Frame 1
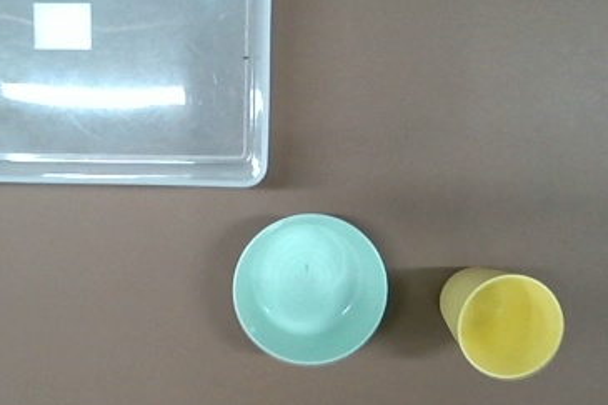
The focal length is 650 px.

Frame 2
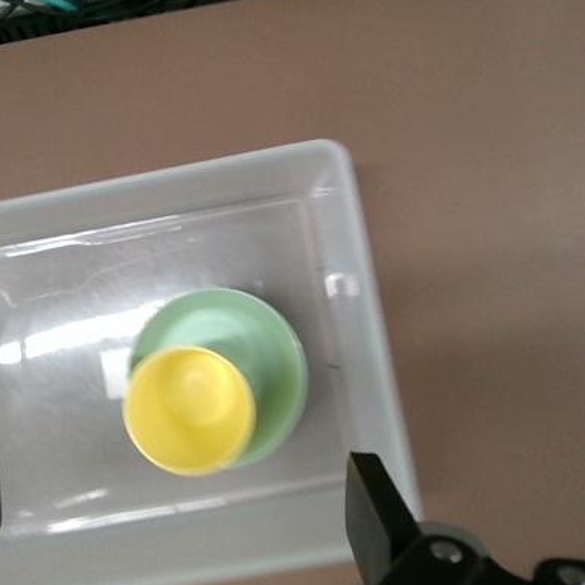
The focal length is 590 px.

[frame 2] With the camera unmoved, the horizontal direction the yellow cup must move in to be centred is right.
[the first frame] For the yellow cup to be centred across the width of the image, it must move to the left.
